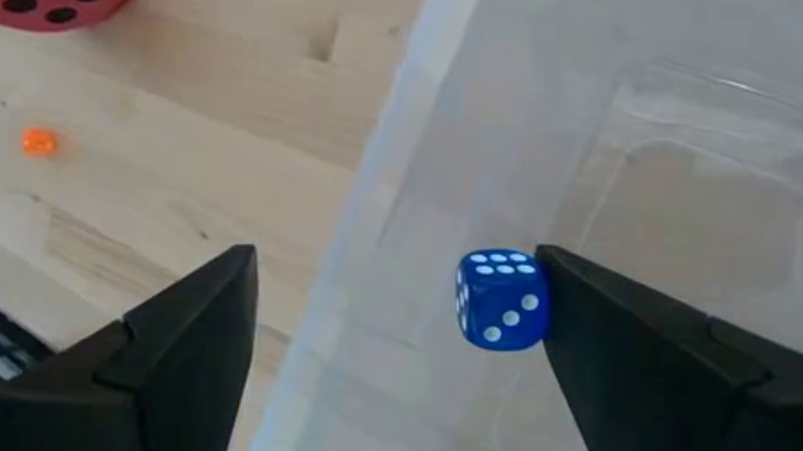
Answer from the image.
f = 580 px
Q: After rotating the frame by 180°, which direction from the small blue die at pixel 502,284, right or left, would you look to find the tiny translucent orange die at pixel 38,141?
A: right
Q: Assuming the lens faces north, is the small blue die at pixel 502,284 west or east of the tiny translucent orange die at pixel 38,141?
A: east
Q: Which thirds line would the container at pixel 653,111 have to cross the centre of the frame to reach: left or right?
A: left
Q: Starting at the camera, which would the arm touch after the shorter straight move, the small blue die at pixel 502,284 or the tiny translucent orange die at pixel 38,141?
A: the small blue die
